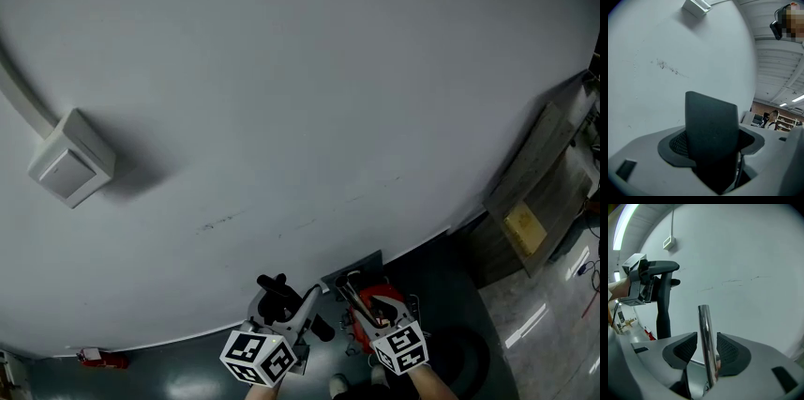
- which farther the spot at (683, 91) or the black nozzle at pixel (711, 123): the spot at (683, 91)
- farther from viewpoint the spot at (758, 67) vs the spot at (703, 137): the spot at (758, 67)
- additional distance the spot at (752, 56) beyond the spot at (736, 91): 7 in
- the spot at (706, 120) z-depth: 3 in
- estimated 3D distance, the black nozzle at pixel (711, 123) to the spot at (758, 67): 96 in
- the spot at (710, 135) range from camera: 3 in
